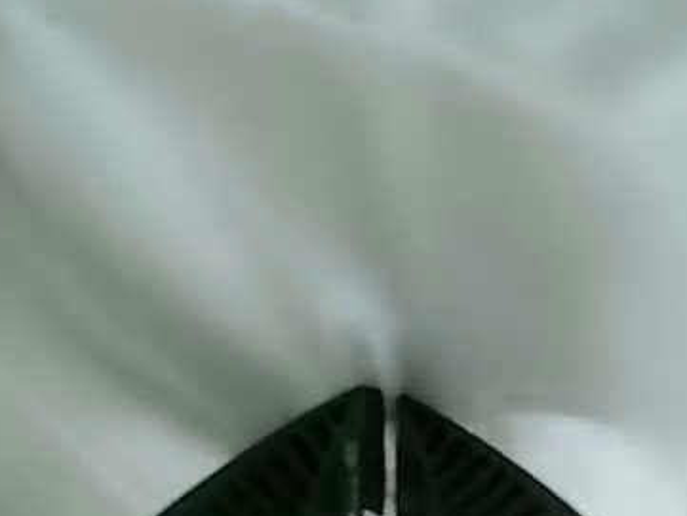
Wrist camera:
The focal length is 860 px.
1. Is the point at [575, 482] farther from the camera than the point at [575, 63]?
yes
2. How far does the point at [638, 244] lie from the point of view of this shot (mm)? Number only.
104
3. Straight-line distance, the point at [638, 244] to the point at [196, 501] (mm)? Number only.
63
